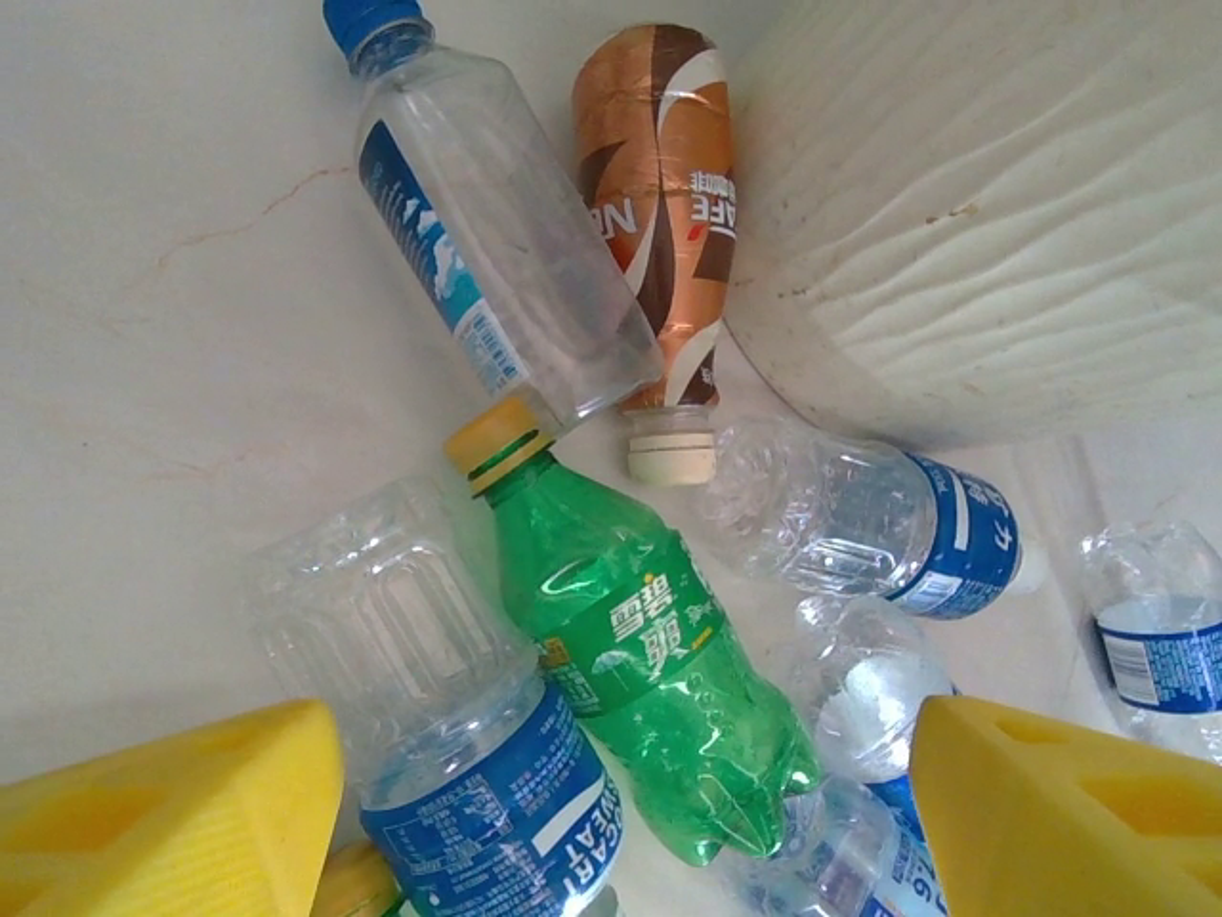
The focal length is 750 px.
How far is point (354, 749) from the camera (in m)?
0.192
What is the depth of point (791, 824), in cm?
24.8
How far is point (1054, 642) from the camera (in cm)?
39.1
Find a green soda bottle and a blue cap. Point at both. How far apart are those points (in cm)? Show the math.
Green soda bottle: at (631, 629), depth ≈ 22.1 cm
Blue cap: at (350, 27), depth ≈ 24.0 cm
Offset across the image ≈ 21.0 cm
Depth offset = 24.0 - 22.1 = 1.9 cm
Total distance = sqrt(offset across the image^2 + depth offset^2) = sqrt(21.0^2 + 1.9^2) = 21.1 cm
